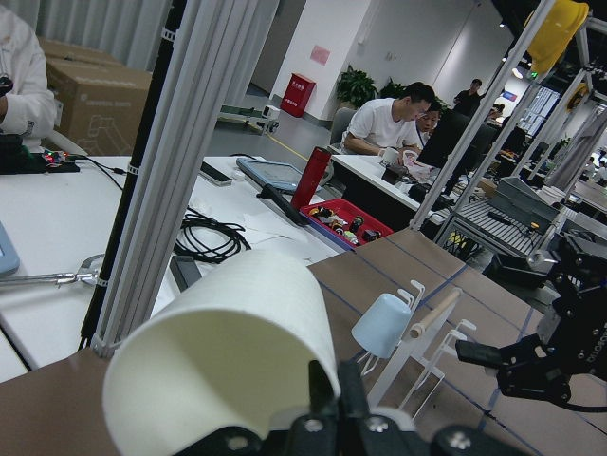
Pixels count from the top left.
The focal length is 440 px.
the surface at column 234, row 432 or the surface at column 395, row 235 nearer to camera
Use a full sentence.
Answer:
The surface at column 234, row 432 and the surface at column 395, row 235 differ in depth, and the closer of them is the surface at column 234, row 432.
Ranking the surface at column 200, row 395 and the surface at column 386, row 117 by distance from the camera, which comes out farther? Use a full sentence.
Answer:
Of the surface at column 200, row 395 and the surface at column 386, row 117, the more remote from the camera is the surface at column 386, row 117.
Estimate the camera's range to the surface at column 143, row 191. Use a full sentence.
Answer:
Measured from the camera, the surface at column 143, row 191 is 19.3 in away.
What's the as-the-crow-flies distance from the surface at column 234, row 432 to the surface at column 386, row 117? Use a full sentence.
Answer:
The surface at column 234, row 432 and the surface at column 386, row 117 are 120.0 in apart.
Which has more distance from the camera: the surface at column 104, row 180 or the surface at column 272, row 358? Use a full sentence.
Answer:
Of the surface at column 272, row 358 and the surface at column 104, row 180, the more remote from the camera is the surface at column 104, row 180.
Quick check: how far is the surface at column 200, row 395 from the surface at column 104, row 180? Use a full sentence.
Answer:
The real-world distance between the surface at column 200, row 395 and the surface at column 104, row 180 is approximately 44.1 in.
Find the distance between the surface at column 143, row 191 and the surface at column 395, row 235. Use a full sentence.
Answer:
The estimated distance from the surface at column 395, row 235 to the surface at column 143, row 191 is 43.7 in.
